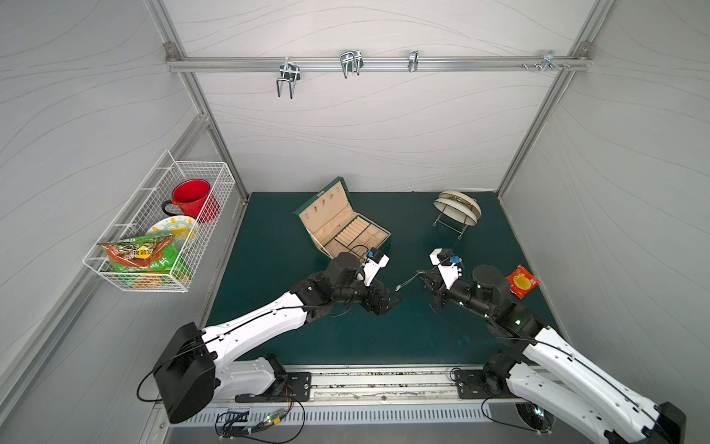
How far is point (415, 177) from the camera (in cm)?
122.4
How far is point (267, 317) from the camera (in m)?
0.497
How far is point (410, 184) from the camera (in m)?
1.244
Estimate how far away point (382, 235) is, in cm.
104.1
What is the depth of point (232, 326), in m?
0.464
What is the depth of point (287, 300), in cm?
54.6
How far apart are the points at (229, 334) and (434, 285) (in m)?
0.458
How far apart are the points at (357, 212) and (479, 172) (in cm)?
57.5
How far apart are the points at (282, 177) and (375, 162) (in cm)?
41.9
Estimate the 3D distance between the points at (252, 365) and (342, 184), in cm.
64.6
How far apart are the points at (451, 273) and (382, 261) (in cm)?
16.8
